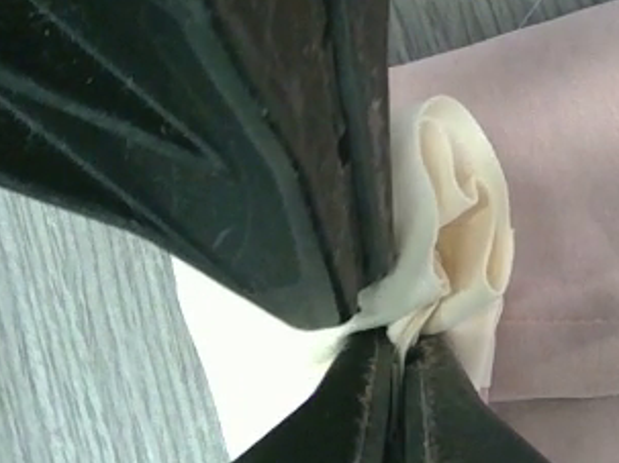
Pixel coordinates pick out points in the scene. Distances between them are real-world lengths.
**Any idea how far the spot at pixel x=605, y=107 is from the spot at pixel x=505, y=388? No need to be exact. Tell me briefly.**
approx 0.05 metres

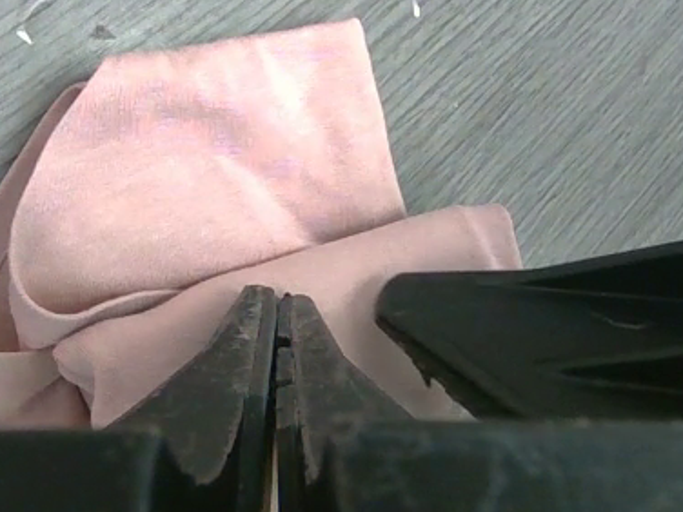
**Any idea how far the spot at pixel x=366, y=104 is from the spot at pixel x=307, y=396? No need to be exact. Tell me briefly.**
approx 0.10 metres

